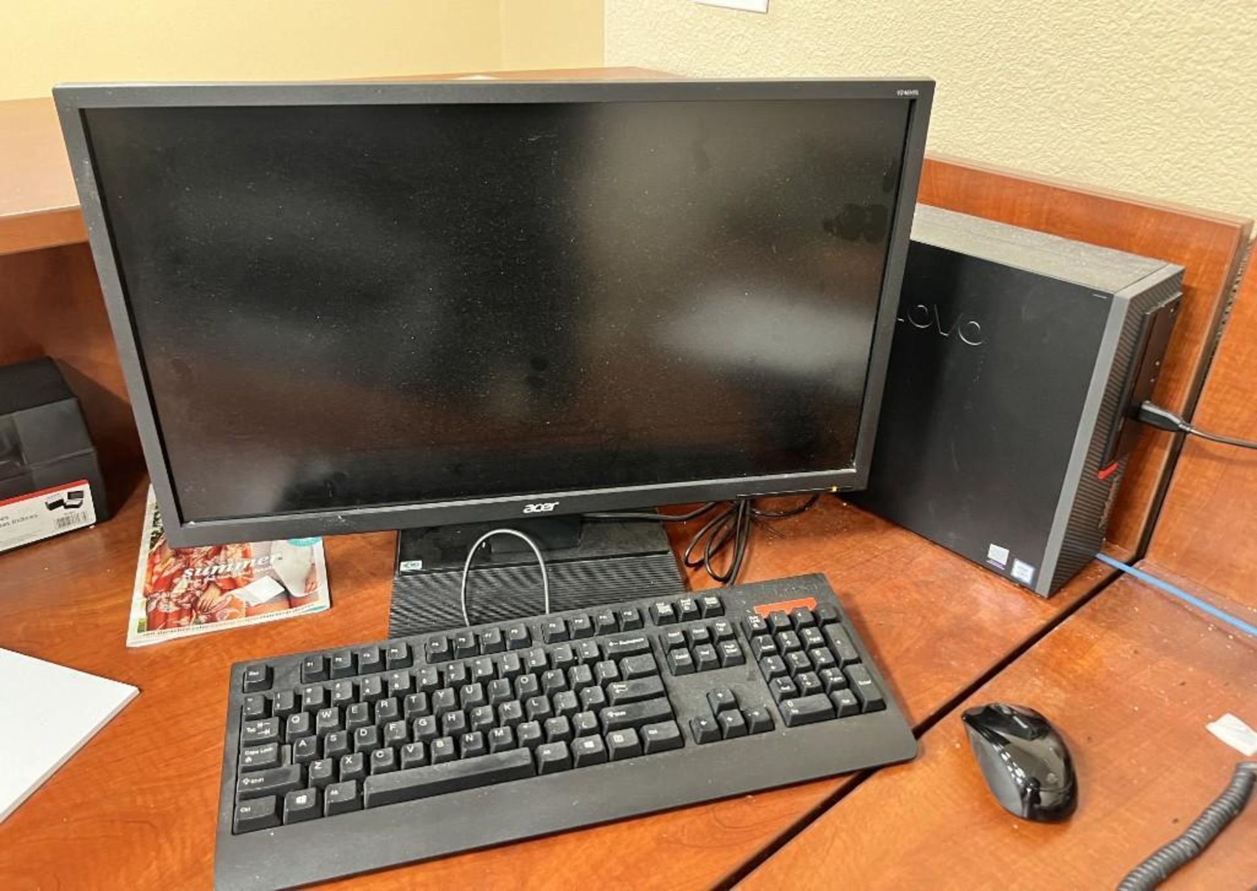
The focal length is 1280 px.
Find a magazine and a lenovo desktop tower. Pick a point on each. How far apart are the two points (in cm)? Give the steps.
Magazine: pixel (220, 583), depth ≈ 102.9 cm
Lenovo desktop tower: pixel (1017, 390), depth ≈ 100.0 cm
Offset across the image ≈ 65.2 cm
Depth offset = 102.9 - 100.0 = 2.9 cm
Straight-line distance = sqrt(offset across the image^2 + depth offset^2) = sqrt(65.2^2 + 2.9^2) = 65.3 cm
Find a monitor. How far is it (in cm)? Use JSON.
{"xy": [495, 288], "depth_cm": 92.3}
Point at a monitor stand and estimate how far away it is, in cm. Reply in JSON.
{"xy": [517, 569], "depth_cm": 103.5}
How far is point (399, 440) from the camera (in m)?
0.96
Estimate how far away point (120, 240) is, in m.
0.87
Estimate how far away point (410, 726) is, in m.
0.87
